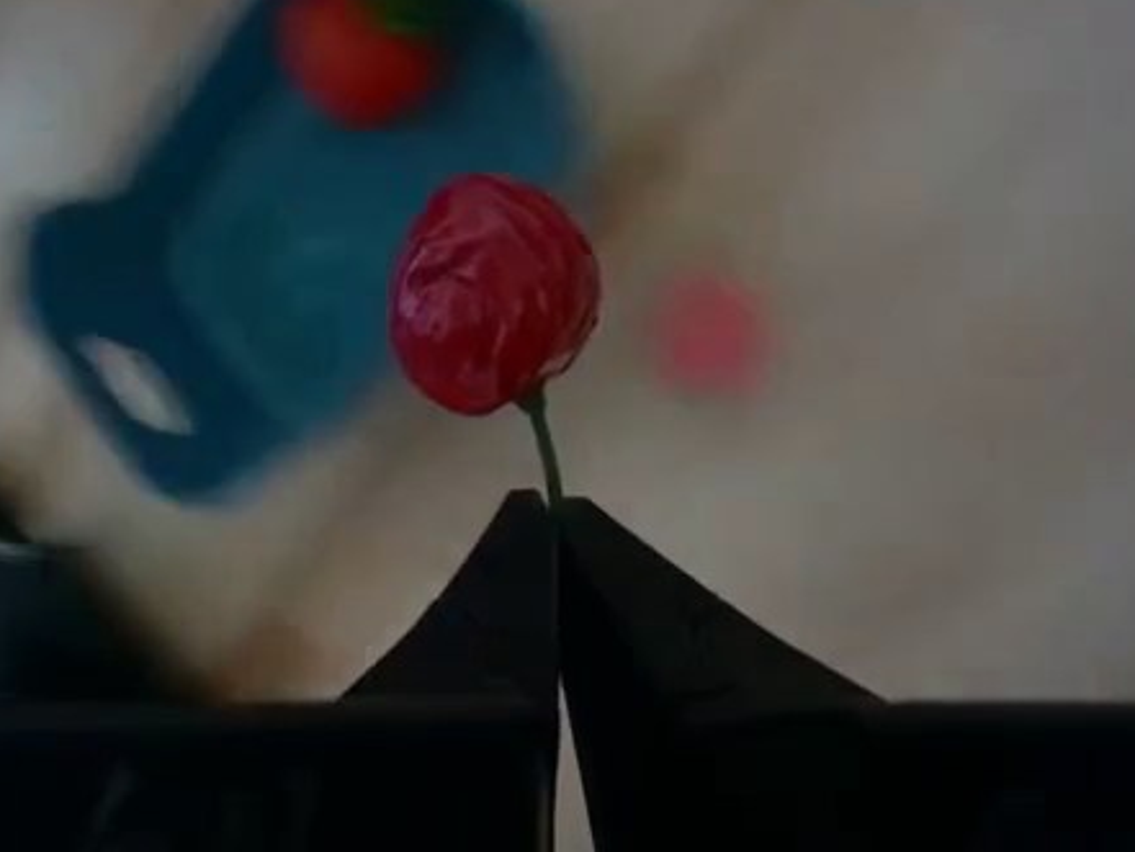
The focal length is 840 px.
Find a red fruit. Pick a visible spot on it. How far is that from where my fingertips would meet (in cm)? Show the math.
Where the fingertips would meet: at (551, 542), depth ≈ 11.0 cm
Red fruit: at (495, 294), depth ≈ 8.8 cm
Ahead = object depth - fingertip depth = 8.8 - 11.0 = -2.2 cm
Right of the fingertips ≈ -0.8 cm
Down from the fingertips ≈ -3.0 cm
Distance = √(ahead² + right² + down²) = √((-2.2)² + (-0.8)² + (-3.0)²) = 3.8 cm
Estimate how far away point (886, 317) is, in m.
0.198
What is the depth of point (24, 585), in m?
0.302
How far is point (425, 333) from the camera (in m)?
0.091
